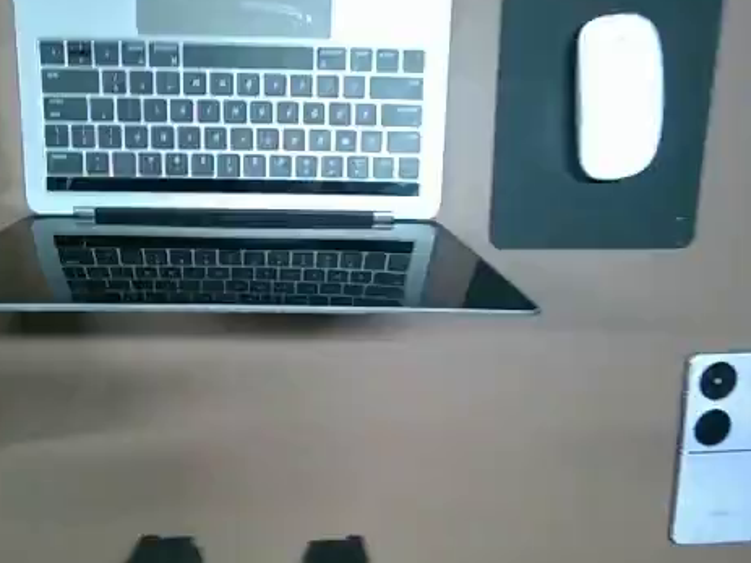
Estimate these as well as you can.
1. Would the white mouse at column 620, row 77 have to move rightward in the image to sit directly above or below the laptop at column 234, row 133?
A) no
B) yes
A
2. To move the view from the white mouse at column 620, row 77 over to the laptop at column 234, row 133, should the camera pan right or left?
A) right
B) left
B
